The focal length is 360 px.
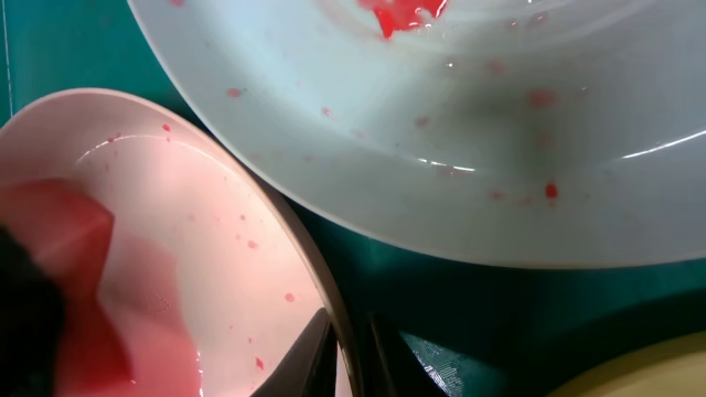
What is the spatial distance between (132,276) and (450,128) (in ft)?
0.424

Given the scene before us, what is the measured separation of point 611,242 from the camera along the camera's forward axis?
0.066 meters

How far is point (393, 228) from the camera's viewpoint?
0.079 meters

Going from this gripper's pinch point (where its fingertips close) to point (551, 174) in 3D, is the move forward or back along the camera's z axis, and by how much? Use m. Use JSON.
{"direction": "back", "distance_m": 0.017}

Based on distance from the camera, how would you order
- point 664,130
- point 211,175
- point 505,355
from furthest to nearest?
1. point 211,175
2. point 505,355
3. point 664,130

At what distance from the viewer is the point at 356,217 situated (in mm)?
81

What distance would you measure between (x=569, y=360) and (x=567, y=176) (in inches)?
1.76

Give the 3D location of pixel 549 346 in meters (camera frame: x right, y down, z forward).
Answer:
(0.049, 0.037, 0.086)

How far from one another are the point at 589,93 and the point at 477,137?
0.92 inches

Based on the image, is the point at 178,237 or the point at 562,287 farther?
the point at 178,237

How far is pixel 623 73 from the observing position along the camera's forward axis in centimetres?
7.0

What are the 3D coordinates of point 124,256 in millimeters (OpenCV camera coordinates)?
(-88, 23, 138)

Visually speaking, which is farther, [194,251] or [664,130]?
[194,251]

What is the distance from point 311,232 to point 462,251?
0.159 ft

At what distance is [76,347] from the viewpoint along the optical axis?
0.145m

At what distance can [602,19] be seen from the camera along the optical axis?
2.78 inches

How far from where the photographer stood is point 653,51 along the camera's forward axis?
68 millimetres

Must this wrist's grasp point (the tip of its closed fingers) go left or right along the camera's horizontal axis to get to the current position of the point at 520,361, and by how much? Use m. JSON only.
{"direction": "right", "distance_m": 0.043}

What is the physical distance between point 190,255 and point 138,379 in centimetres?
6.3

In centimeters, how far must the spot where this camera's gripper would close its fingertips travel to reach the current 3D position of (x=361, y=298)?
1.1

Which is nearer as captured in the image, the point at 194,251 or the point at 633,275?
the point at 633,275

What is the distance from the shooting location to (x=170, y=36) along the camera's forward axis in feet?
0.303

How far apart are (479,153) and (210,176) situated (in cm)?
8.2

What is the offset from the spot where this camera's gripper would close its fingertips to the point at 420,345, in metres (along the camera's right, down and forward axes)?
(0.020, 0.006, 0.004)

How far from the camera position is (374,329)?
0.080m

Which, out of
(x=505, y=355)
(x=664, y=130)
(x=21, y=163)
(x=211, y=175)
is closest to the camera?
(x=664, y=130)

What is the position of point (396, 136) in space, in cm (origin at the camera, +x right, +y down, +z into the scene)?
(1.2, -1.5, 8.9)
